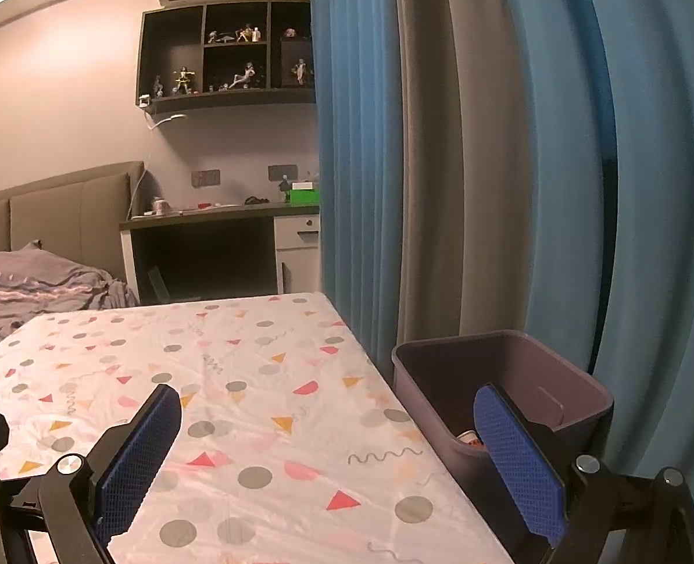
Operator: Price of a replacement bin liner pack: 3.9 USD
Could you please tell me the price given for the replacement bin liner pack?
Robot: 3.9 USD
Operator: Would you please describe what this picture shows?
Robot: A two-fingered gripper is in a bedroom, facing a bed with a patterned white cover, a plastic bin, long curtains, and a desk beneath a shelf of figurines.
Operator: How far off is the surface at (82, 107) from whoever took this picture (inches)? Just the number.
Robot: 62.3
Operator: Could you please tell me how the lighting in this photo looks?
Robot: The lighting is warm and somewhat dim, as in an indoor room.
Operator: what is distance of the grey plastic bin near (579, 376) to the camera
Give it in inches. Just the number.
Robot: 13.7
